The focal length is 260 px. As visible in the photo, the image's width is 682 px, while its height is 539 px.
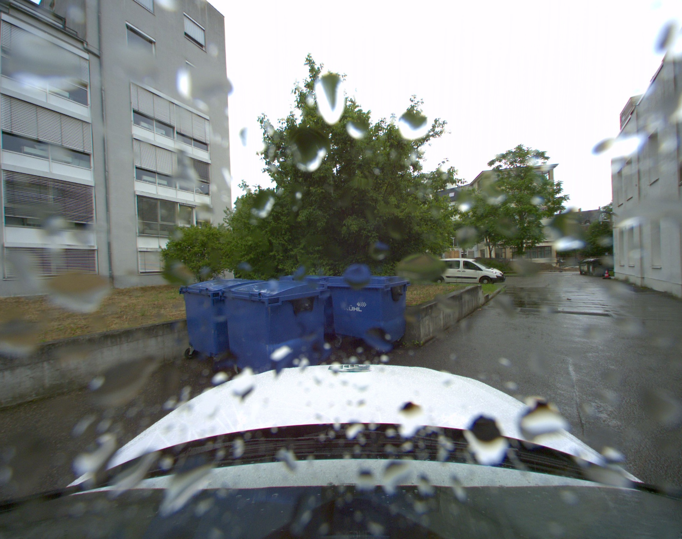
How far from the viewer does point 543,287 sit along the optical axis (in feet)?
47.0

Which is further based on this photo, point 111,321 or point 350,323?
point 111,321

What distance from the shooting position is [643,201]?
39.9 feet

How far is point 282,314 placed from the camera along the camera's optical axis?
3037 mm

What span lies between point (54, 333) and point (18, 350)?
44.6 inches

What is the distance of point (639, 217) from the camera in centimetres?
1241

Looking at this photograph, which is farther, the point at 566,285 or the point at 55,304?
the point at 566,285

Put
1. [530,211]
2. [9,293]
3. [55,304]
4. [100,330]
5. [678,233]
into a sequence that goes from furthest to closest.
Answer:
[530,211] > [9,293] > [678,233] > [55,304] > [100,330]

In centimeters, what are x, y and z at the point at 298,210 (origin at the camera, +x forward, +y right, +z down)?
(878, -161, -193)

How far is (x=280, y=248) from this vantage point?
936 cm

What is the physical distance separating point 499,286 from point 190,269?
1613 cm

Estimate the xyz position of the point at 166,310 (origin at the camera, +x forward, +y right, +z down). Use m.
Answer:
(5.74, -4.03, 0.95)

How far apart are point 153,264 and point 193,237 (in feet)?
15.0

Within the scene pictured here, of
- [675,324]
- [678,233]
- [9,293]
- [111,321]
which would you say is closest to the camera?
[111,321]

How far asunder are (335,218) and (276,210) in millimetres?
1996

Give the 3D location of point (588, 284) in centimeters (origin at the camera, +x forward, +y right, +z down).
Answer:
(1457, 1388, 93)

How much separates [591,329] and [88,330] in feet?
31.6

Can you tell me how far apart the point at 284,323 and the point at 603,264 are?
88.4 ft

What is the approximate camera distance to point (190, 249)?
1190 cm

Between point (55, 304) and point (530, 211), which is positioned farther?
point (530, 211)

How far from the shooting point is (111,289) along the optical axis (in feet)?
39.4

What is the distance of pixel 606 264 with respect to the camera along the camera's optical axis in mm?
19903

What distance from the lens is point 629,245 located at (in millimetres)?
14405
